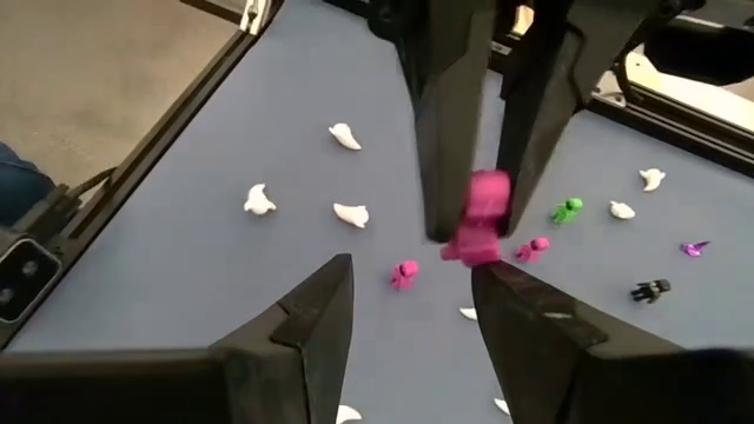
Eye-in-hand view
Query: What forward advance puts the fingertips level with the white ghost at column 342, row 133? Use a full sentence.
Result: Counting only the direction the gripper points, the white ghost at column 342, row 133 is ahead of the jaw tips by 27.7 centimetres.
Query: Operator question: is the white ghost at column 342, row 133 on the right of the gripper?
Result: No.
